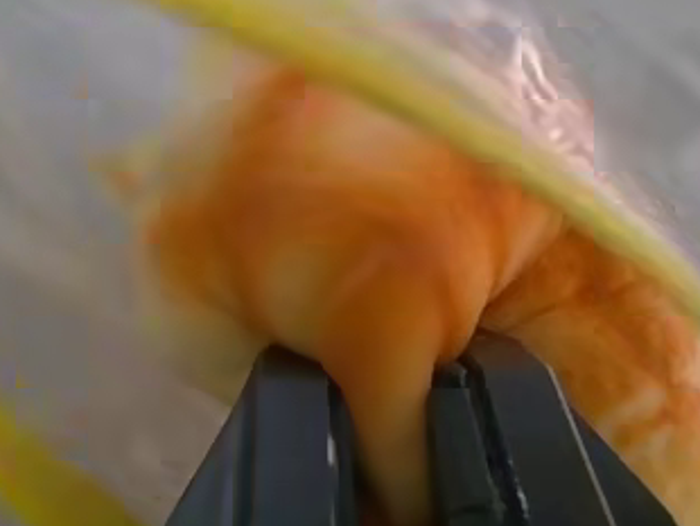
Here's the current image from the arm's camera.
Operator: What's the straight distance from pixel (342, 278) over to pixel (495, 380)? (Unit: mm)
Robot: Approximately 15 mm.
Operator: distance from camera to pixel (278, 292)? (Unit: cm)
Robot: Around 7.6 cm.
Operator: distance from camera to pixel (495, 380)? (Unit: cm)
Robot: Close to 7.1 cm.
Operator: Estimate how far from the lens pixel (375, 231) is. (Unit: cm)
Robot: The camera is 7.4 cm from pixel (375, 231).
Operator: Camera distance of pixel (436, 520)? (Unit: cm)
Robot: It's about 6.5 cm away.
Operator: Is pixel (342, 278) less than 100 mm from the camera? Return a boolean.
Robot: true
